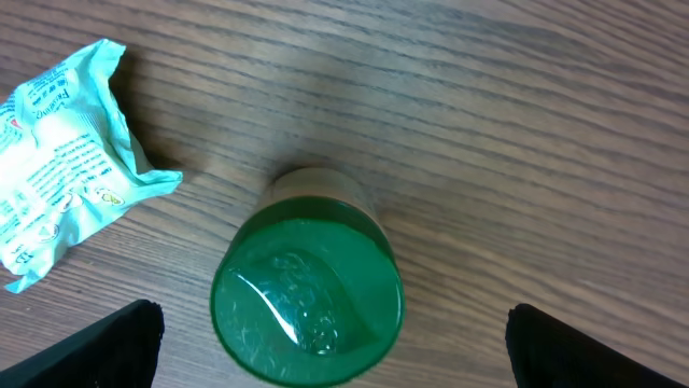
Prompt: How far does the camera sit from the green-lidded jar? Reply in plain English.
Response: Estimated at 11.2cm.

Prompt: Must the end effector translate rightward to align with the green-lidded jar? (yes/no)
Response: no

